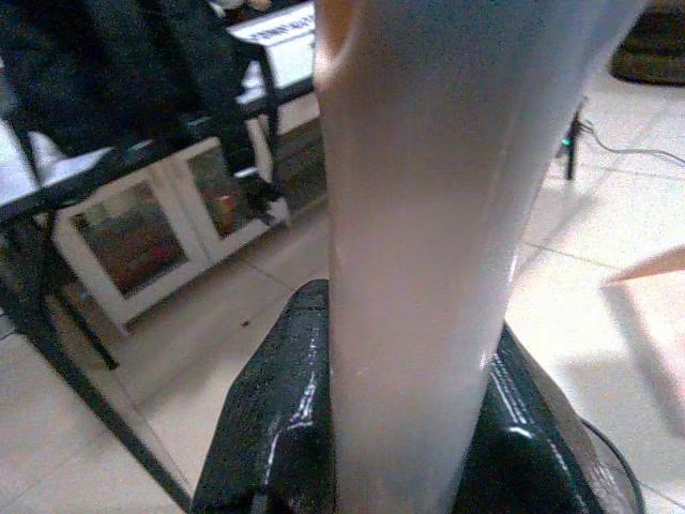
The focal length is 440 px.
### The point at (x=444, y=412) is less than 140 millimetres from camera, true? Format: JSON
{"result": true}

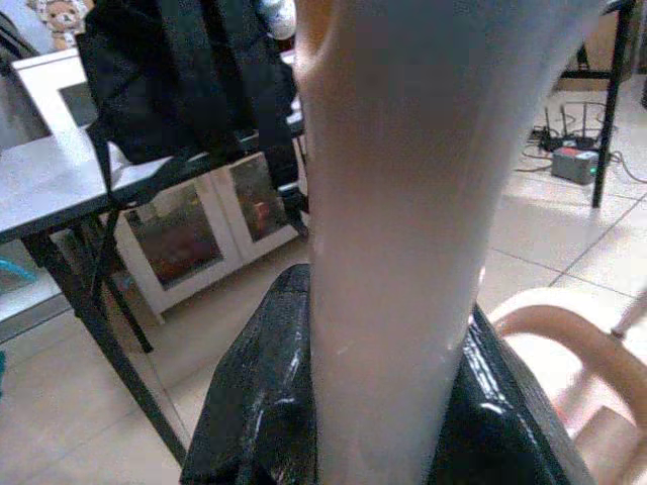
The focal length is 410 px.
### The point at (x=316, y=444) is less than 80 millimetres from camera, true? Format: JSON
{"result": true}

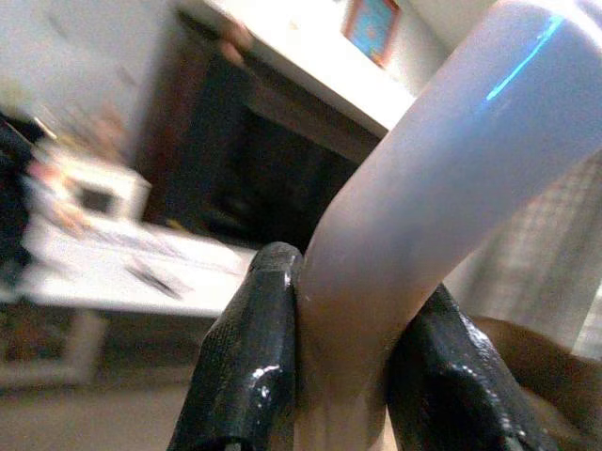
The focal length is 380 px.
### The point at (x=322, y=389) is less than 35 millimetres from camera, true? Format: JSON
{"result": false}

